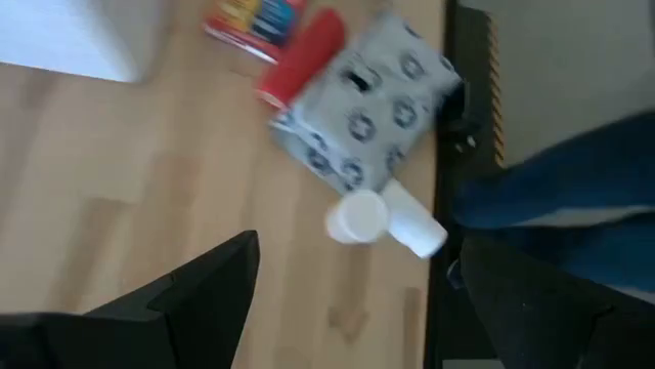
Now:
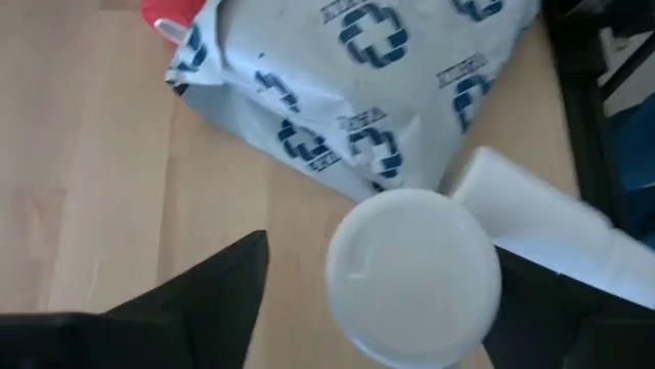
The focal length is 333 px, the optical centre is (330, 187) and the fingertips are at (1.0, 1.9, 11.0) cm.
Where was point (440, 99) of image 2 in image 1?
[381, 157]
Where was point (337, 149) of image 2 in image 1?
[335, 168]
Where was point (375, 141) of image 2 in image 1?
[353, 169]
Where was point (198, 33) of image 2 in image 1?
[292, 110]
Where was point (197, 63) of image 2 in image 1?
[288, 123]
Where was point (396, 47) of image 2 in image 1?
[368, 134]
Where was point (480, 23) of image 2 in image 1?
[404, 129]
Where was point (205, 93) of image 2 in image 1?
[281, 131]
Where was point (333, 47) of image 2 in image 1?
[345, 130]
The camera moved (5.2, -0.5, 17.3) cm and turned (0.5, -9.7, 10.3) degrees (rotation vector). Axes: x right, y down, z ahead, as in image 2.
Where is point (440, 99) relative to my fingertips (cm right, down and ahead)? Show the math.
In image 1: (381, 157)
Lens distortion: small
Corrected for the turn = (381, 157) rotated by (-0.5, 9.7, -10.3) degrees = (434, 145)
Parallax in y = 145 - 99 = 46 px
Pixels from centre = 145 - 187 = -42 px
Depth = (focal length * move down - pixels from centre * move ahead) / parallax = (333 * (-0.5) - (-42) * 17.3) / 46 = (-166.5 - (-726.6)) / 46 = 560.1 / 46 = 12.2 cm
Right of the camera = (x - centre x) * depth / focal length = (440 - 330) * 12.2 / 333 = 4.0 cm
Down from the camera = (y - centre y) * depth / focal length = (99 - 187) * 12.2 / 333 = -3.2 cm
From the fingertips = (right, down, depth) - fingertips = (4.0, -3.2, 12.2) - (1.0, 1.9, 11.0) = (3.0, -5.1, 1.2) cm
Between the fingers? no
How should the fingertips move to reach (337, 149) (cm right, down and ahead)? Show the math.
In image 1: (335, 168)
Lens distortion: small
Corrected for the turn = (335, 168) rotated by (-0.5, 9.7, -10.3) degrees = (388, 165)
Parallax in x = 388 - 337 = 51 px
Pixels from centre = 388 - 330 = 58 px
Depth = (focal length * move right - pixels from centre * move ahead) / parallax = (333 * 5.2 - 58 * 17.3) / 51 = (1731.6 - 1003.4) / 51 = 728.2 / 51 = 14.3 cm
Right of the camera = (x - centre x) * depth / focal length = (337 - 330) * 14.3 / 333 = 0.3 cm
Down from the camera = (y - centre y) * depth / focal length = (149 - 187) * 14.3 / 333 = -1.6 cm
From the fingertips = (right, down, depth) - fingertips = (0.3, -1.6, 14.3) - (1.0, 1.9, 11.0) = (-0.7, -3.5, 3.3) cm
Between the fingers? no
